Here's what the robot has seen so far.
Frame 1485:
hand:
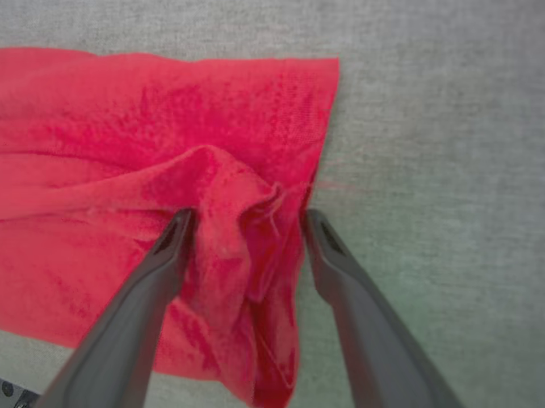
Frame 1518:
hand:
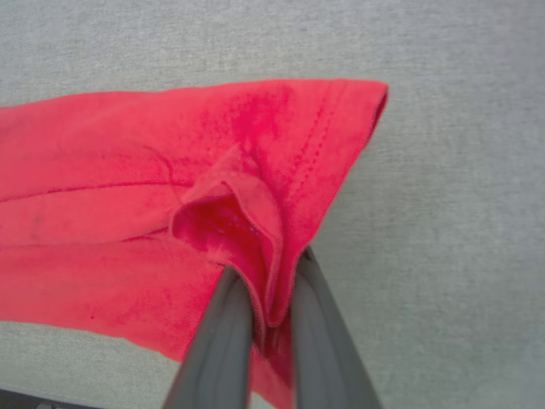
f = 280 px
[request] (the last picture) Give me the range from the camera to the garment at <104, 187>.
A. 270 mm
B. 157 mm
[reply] B
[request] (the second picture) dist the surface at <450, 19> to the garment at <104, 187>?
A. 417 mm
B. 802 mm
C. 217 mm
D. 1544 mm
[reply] C
